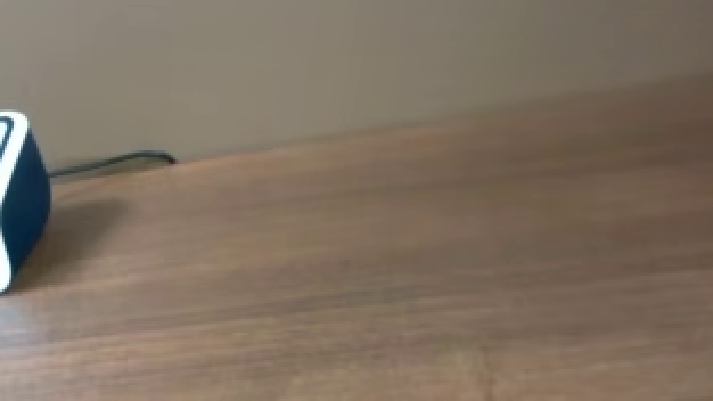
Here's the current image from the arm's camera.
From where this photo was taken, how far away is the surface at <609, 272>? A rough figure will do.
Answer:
I'd say 41 cm.
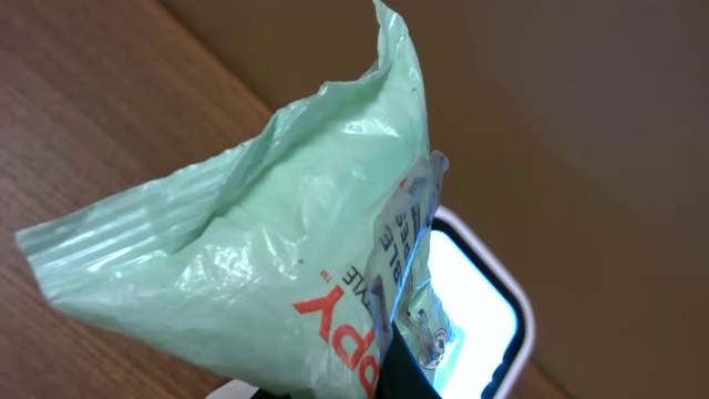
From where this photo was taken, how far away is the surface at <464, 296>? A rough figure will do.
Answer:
I'd say 16 cm.
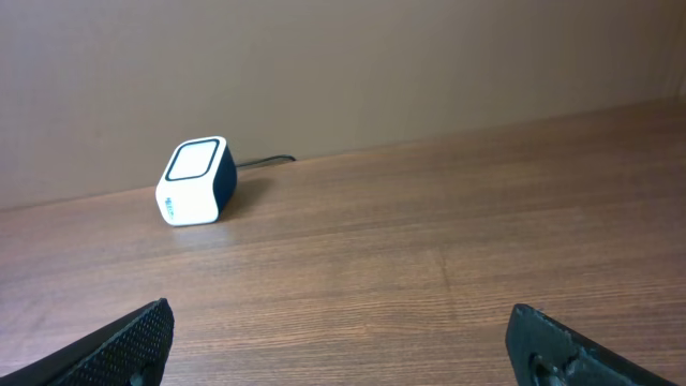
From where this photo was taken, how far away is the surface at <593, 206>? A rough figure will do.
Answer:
I'd say 37 cm.
